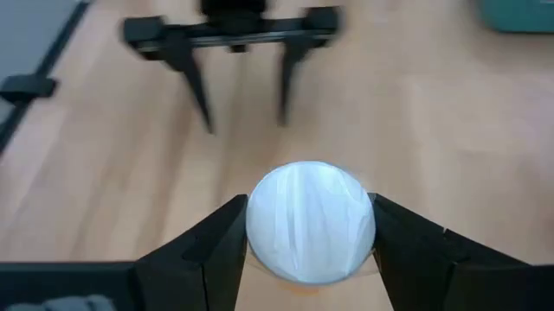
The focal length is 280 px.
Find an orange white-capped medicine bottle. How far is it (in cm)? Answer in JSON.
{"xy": [311, 221], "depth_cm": 9.1}
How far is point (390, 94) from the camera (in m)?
0.32
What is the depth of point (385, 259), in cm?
8.8
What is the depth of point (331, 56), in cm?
34.5
